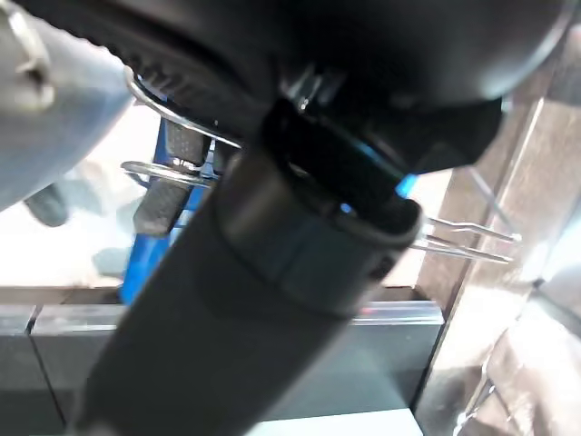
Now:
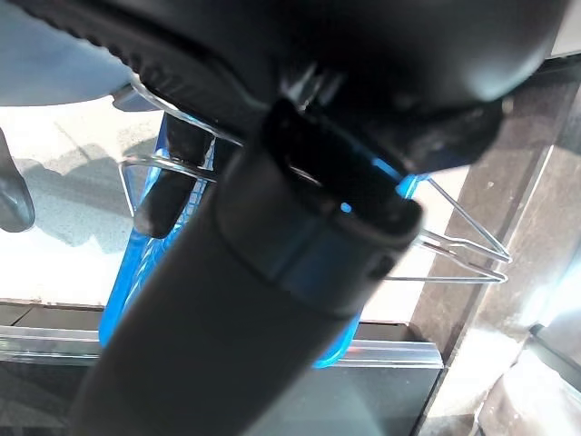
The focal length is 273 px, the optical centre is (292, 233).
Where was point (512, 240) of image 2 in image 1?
[504, 198]
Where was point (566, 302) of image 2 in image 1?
[567, 256]
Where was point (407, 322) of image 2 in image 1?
[412, 285]
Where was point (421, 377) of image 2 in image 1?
[422, 333]
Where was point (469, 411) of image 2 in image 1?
[476, 363]
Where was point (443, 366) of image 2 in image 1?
[444, 322]
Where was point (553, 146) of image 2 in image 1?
[542, 100]
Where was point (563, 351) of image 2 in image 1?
[564, 303]
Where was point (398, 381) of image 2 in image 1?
[401, 337]
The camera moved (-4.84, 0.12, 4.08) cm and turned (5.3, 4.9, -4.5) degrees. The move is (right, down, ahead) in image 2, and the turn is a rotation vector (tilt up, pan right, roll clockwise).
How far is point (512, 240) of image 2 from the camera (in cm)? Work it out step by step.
Match in image 1: (504, 198)
Lens distortion: small
With the camera's turn undone = (504, 198) rotated by (-5.3, -4.9, 4.5) degrees = (469, 239)
Shift in x = 469 - 512 = -43 px
Pixels from centre = 469 - 292 = 177 px
Depth = (focal length × move right - pixels from centre × move ahead) / shift = (273 × (-4.84) - 177 × 4.08) / (-43) = (-1321.32 - 722.16) / (-43) = -2043.48 / (-43) = 47.5 cm
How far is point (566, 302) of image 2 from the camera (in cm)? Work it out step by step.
Match in image 1: (567, 256)
Lens distortion: small
With the camera's turn undone = (567, 256) rotated by (-5.3, -4.9, 4.5) degrees = (524, 298)
Shift in x = 524 - 566 = -42 px
Pixels from centre = 524 - 292 = 232 px
Depth = (focal length × move right - pixels from centre × move ahead) / shift = (273 × (-4.84) - 232 × 4.08) / (-42) = (-1321.32 - 946.56) / (-42) = -2267.88 / (-42) = 54.0 cm
